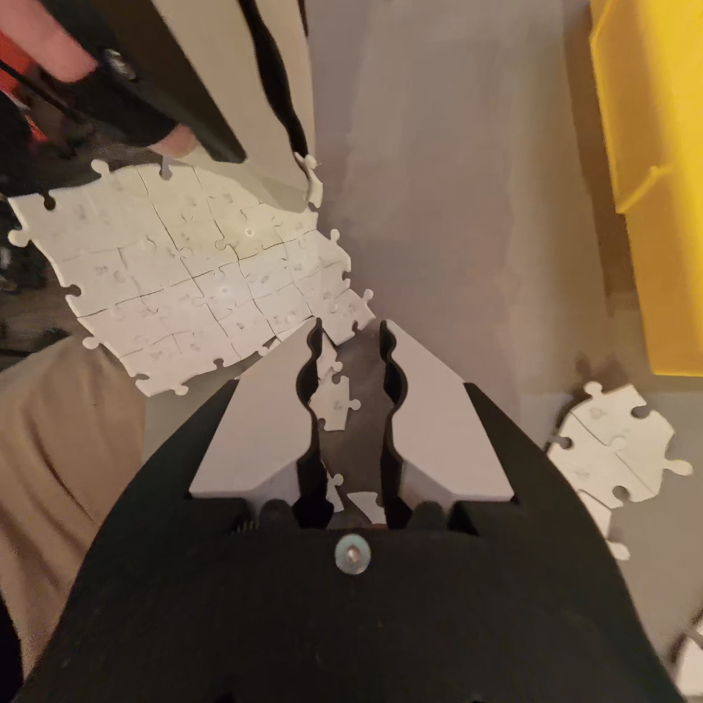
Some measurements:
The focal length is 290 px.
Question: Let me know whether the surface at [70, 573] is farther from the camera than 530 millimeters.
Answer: No

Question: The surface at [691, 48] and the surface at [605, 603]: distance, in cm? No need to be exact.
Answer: 15

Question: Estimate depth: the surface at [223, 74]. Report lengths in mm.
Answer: 85

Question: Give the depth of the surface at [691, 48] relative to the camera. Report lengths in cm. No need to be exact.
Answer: 9

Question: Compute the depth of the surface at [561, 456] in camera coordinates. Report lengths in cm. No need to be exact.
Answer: 13

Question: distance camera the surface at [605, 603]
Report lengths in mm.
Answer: 48

